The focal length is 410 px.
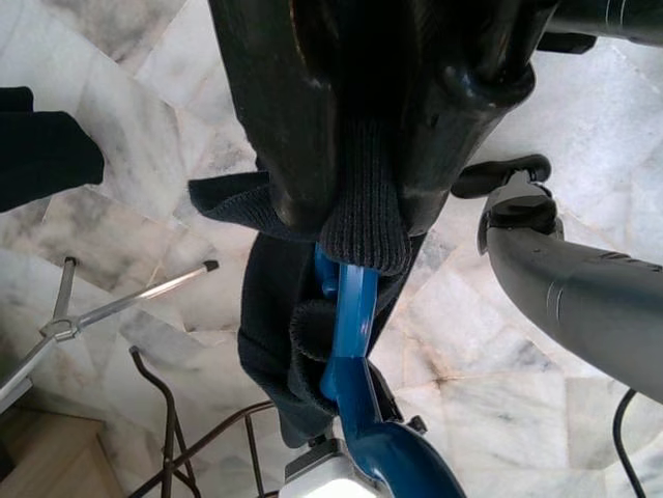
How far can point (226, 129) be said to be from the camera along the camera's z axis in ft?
2.88

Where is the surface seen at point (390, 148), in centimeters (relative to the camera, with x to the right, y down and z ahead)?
(1.0, -2.0, 7.4)

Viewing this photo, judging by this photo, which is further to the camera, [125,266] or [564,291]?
[125,266]

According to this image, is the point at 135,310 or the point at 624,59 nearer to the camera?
the point at 624,59

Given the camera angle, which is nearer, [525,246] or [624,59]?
[525,246]

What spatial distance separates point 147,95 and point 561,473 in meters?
1.41

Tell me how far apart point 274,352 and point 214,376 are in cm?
114.4

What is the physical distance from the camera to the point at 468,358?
1013mm

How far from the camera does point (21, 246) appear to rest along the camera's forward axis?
1.14 metres

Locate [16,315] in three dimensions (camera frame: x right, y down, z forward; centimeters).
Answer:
(-98.3, 17.9, 127.4)

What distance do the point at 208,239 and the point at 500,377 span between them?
0.80 m

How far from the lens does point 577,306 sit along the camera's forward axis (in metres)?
0.29

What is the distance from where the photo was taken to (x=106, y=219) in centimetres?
104.1

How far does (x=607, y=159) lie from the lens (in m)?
0.75

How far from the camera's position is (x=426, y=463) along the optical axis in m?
0.08

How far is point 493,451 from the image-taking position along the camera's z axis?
1.14 meters

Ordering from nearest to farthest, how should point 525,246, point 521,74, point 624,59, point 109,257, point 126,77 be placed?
1. point 521,74
2. point 525,246
3. point 624,59
4. point 126,77
5. point 109,257

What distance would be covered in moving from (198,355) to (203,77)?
0.75 metres

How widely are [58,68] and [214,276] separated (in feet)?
1.88

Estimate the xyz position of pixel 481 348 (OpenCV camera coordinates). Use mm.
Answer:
(358, 216, 992)

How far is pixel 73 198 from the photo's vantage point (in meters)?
1.04

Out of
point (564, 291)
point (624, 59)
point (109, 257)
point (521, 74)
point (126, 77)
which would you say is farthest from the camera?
point (109, 257)

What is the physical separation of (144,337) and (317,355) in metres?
1.23
